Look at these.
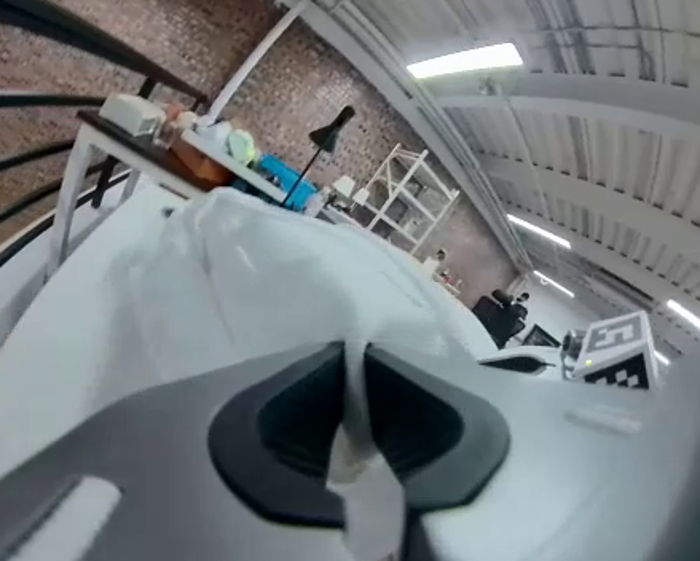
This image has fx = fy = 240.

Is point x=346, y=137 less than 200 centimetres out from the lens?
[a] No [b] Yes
[a]
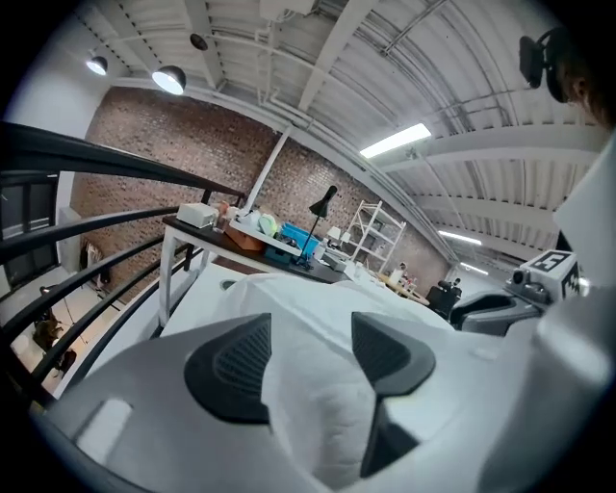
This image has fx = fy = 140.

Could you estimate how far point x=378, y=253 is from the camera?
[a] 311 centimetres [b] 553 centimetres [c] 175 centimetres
[a]
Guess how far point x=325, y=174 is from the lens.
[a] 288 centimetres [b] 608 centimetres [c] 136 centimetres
[a]
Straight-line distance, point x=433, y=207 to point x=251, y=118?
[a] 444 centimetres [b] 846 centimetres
[a]
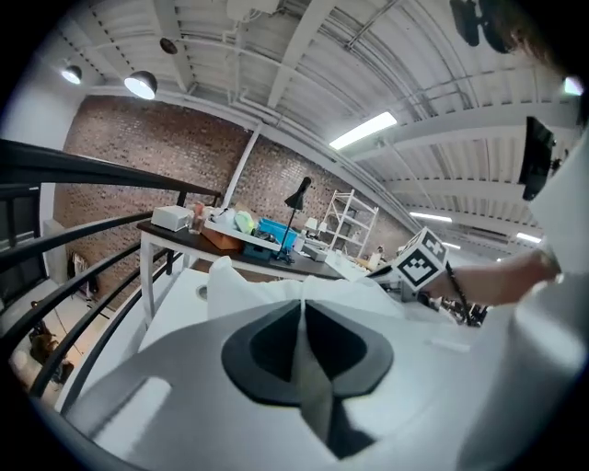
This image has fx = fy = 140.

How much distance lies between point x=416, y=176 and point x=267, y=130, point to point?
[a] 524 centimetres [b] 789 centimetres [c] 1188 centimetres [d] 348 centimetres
[d]
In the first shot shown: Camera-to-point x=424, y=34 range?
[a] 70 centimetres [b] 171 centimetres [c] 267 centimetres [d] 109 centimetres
[b]
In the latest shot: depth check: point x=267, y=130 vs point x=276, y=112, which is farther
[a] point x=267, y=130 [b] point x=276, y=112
[a]
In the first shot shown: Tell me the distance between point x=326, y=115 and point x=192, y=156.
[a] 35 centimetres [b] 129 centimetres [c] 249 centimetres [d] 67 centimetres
[c]
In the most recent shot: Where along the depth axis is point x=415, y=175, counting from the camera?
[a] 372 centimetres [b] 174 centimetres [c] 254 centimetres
[c]
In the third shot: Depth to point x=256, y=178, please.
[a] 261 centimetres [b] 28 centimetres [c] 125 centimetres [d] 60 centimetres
[a]
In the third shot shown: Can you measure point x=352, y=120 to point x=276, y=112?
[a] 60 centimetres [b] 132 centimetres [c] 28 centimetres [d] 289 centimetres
[b]
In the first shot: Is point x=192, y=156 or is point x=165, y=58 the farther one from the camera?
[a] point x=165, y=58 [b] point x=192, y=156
[a]
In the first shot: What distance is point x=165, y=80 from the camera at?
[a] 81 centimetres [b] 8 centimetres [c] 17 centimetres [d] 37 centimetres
[a]
